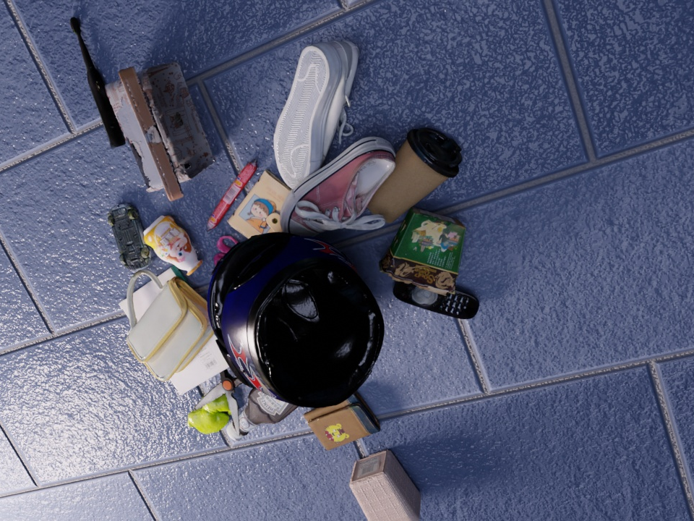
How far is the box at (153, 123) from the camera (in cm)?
96.3
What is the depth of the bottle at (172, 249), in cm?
114.0
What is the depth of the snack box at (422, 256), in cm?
100.9
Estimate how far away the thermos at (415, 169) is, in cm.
98.2
